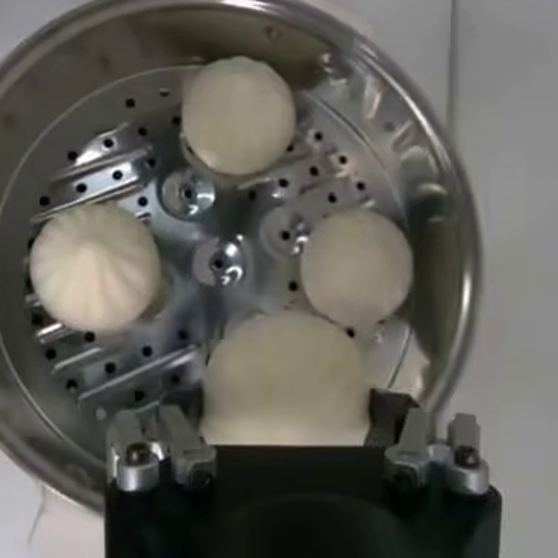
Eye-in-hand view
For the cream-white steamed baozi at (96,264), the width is 72 millimeters.
